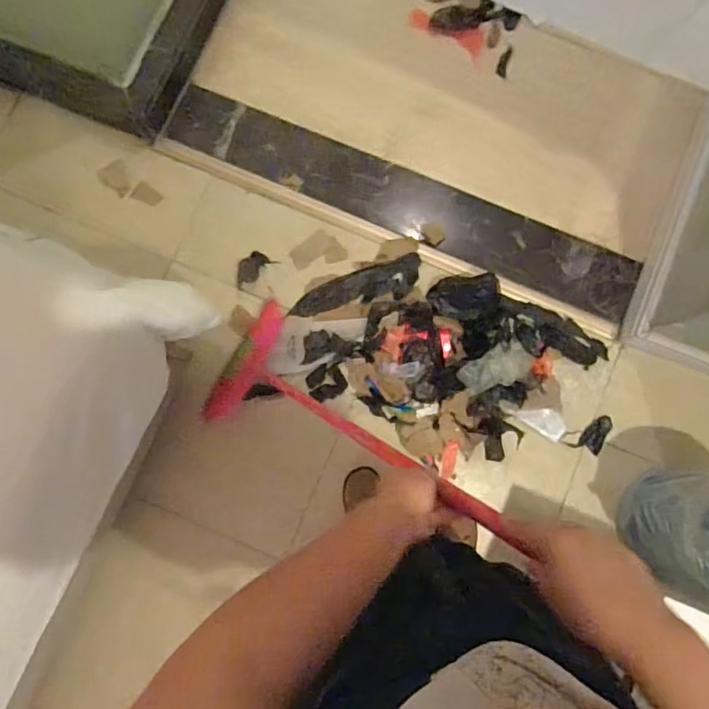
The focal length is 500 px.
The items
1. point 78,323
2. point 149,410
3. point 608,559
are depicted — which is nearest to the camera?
point 608,559

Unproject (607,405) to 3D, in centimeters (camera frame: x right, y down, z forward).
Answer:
(65.4, 13.1, 129.2)

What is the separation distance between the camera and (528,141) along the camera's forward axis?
4.744 feet

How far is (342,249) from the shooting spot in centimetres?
133.9

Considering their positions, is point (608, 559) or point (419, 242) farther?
point (419, 242)

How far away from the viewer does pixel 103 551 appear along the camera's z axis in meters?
1.196

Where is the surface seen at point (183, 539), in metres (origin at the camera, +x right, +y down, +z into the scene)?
(-0.431, 0.467, 1.264)

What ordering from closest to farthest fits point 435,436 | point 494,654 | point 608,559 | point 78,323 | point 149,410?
point 494,654 < point 608,559 < point 78,323 < point 149,410 < point 435,436

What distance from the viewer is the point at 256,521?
1.282 m

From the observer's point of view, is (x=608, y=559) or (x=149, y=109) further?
(x=149, y=109)

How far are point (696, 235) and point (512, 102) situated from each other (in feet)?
2.033

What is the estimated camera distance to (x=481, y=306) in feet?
4.135

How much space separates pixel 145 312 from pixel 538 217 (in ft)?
3.530

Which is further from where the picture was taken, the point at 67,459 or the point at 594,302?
the point at 594,302

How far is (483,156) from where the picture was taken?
1422mm

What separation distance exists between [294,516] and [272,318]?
50.7cm

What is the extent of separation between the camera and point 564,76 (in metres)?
1.426

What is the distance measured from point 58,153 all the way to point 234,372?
0.796 m

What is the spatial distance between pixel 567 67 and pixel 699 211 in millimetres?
544

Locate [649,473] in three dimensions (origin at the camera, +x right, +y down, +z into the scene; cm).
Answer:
(73.7, 29.8, 125.2)

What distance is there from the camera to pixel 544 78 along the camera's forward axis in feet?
4.700

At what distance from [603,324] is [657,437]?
0.311m

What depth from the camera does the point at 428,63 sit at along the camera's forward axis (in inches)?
57.30
